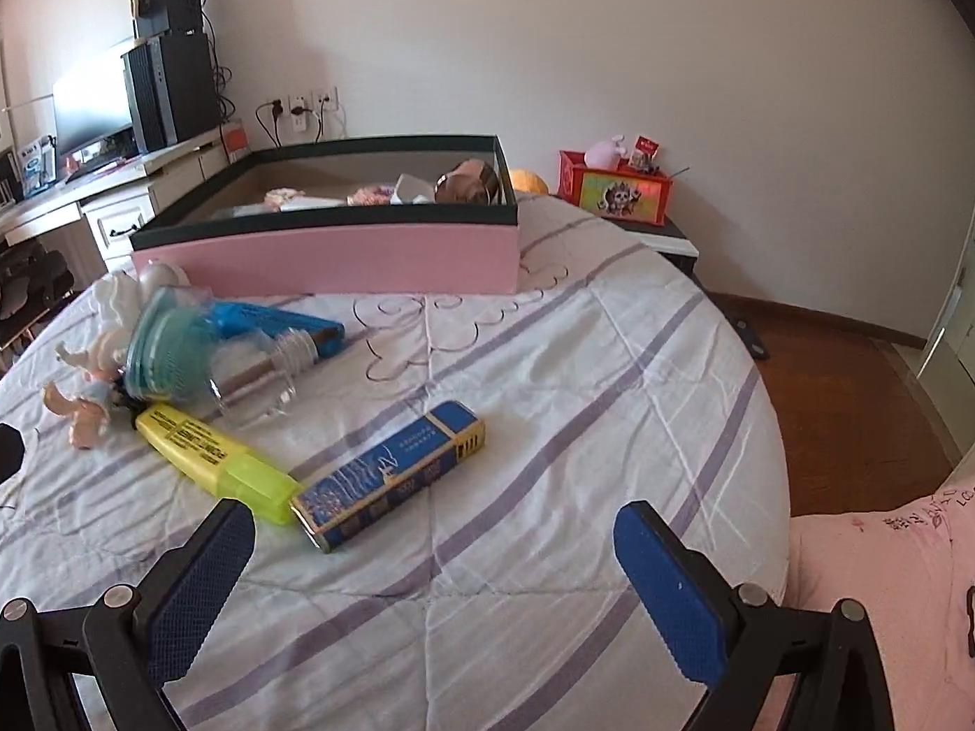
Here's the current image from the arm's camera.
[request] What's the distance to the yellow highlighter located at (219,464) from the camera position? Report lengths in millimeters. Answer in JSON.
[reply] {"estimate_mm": 156}
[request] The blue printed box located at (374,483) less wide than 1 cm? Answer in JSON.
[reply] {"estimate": false}
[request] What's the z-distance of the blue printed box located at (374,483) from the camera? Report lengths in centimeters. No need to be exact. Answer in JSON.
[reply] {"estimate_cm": 15}
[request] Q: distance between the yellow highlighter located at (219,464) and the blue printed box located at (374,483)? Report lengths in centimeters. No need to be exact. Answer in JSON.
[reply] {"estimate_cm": 6}
